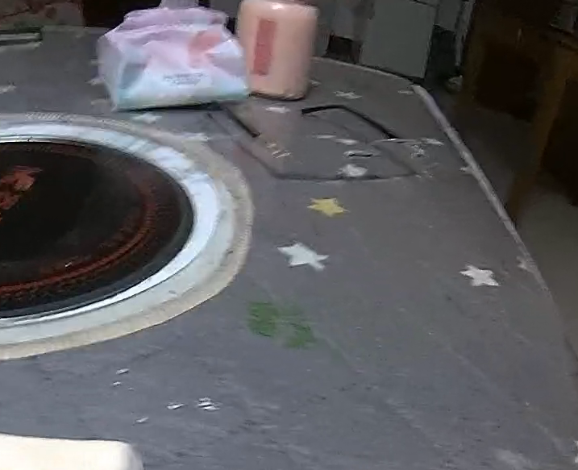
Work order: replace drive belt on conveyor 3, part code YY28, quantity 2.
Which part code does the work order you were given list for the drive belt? Part code YY28
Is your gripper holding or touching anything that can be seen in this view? No, I can't see a gripper holding or touching anything here.
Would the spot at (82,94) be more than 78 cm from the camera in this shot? no
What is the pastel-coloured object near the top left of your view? It looks like a soft plastic pack of tissues.
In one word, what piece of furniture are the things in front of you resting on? Table
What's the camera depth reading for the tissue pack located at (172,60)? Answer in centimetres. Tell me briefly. That's 50 cm.
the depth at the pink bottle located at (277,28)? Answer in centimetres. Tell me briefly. About 56 cm from the camera.
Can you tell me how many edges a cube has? Twelve edges
